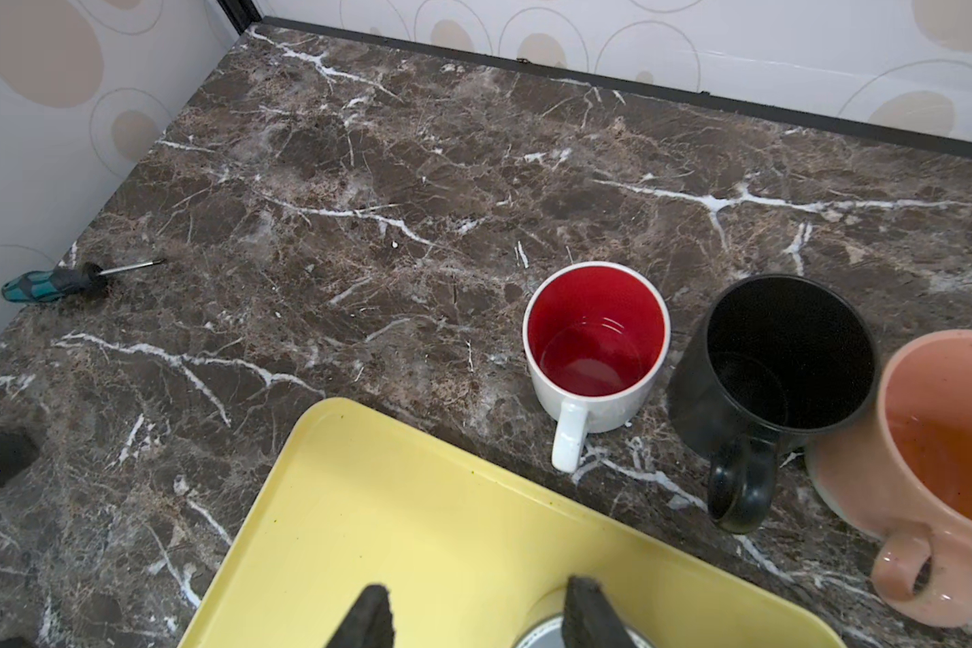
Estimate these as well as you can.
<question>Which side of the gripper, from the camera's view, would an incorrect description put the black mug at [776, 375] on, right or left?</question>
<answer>Left</answer>
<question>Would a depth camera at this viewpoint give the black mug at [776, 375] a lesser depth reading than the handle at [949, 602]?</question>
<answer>No</answer>
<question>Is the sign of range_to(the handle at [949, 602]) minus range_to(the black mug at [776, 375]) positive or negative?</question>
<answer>Negative</answer>
